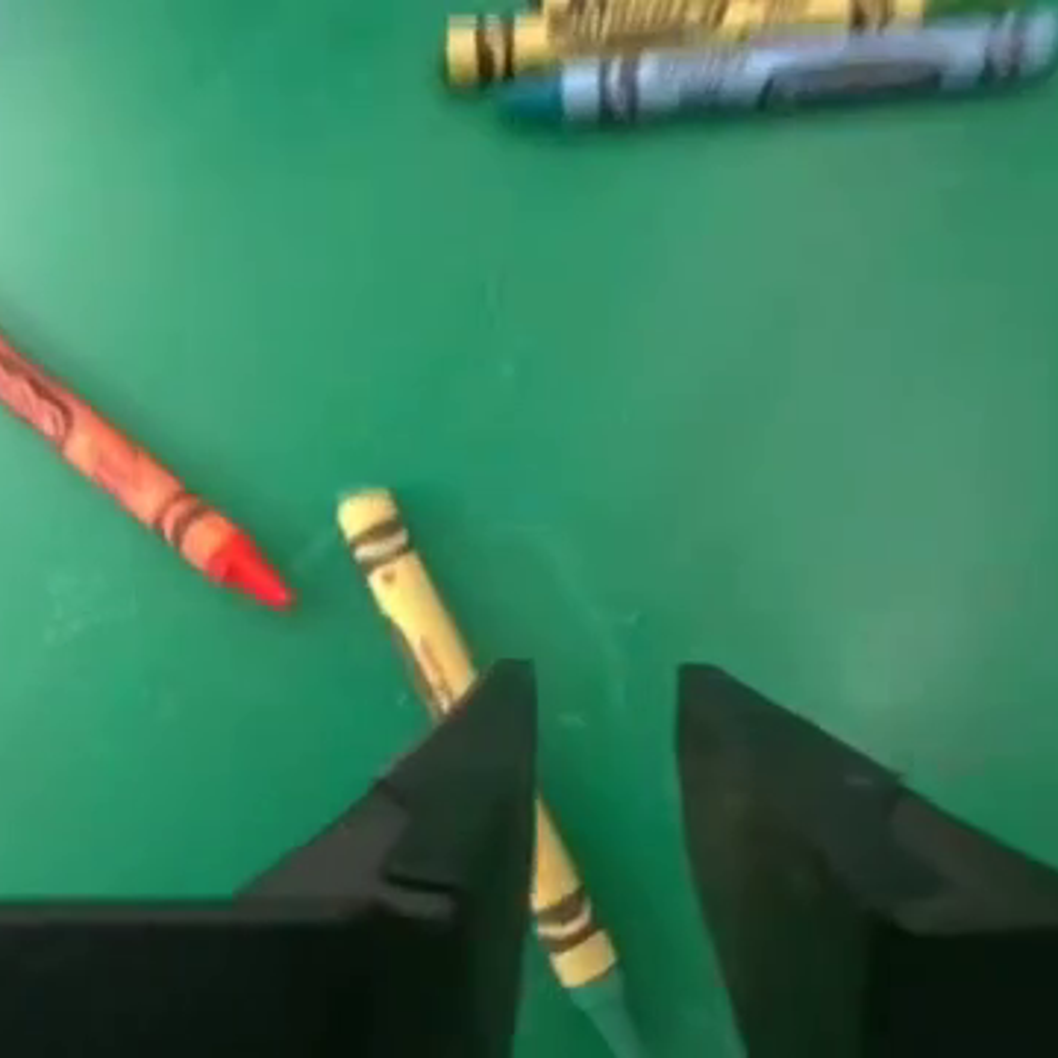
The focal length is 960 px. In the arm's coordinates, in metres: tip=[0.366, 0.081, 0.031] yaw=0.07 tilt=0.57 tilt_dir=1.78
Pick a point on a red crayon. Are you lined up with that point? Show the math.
Red crayon: at (74, 442)
Going straight down, the gripper lands at: (612, 713)
Error right in the picture ~ -0.085 m
Error up in the picture ~ 0.044 m
Picture right, in the arm's axes = (cos(yaw), sin(yaw)) = (cos(0.07), sin(0.07)) = (0.998, 0.070)
Picture up, in the arm's axes = (-sin(yaw), cos(yaw)) = (-0.070, 0.998)
Move = error right * picture right + error up * picture up = -0.085 * (0.998, 0.070) + 0.044 * (-0.070, 0.998) = (-0.088, 0.038) m
Goal = tip + move = (0.366, 0.081) + (-0.088, 0.038) = (0.278, 0.119) m
Distance to move = sqrt((-0.088)**2 + 0.038**2) = 0.096 m
Lined up (within 0.02 m)? 0.096 >= 0.02, so no
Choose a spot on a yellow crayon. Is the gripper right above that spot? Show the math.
Yellow crayon: at (412, 603)
Going straight down, the gripper lands at: (612, 713)
Error right in the picture ~ -0.029 m
Error up in the picture ~ 0.017 m
Picture right, in the arm's axes = (cos(yaw), sin(yaw)) = (cos(0.07), sin(0.07)) = (0.998, 0.070)
Picture up, in the arm's axes = (-sin(yaw), cos(yaw)) = (-0.070, 0.998)
Move = error right * picture right + error up * picture up = -0.029 * (0.998, 0.070) + 0.017 * (-0.070, 0.998) = (-0.030, 0.015) m
Goal = tip + move = (0.366, 0.081) + (-0.030, 0.015) = (0.336, 0.096) m
Distance to move = sqrt((-0.030)**2 + 0.015**2) = 0.034 m
Lined up (within 0.02 m)? 0.034 >= 0.02, so no
